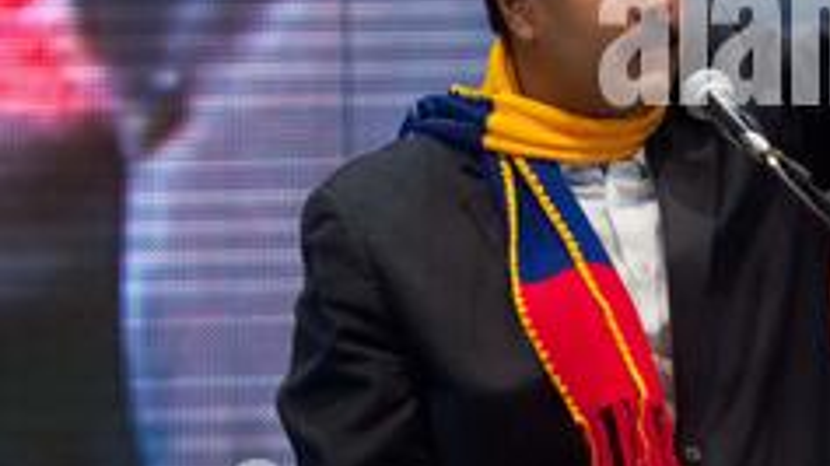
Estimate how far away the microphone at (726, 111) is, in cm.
749.4
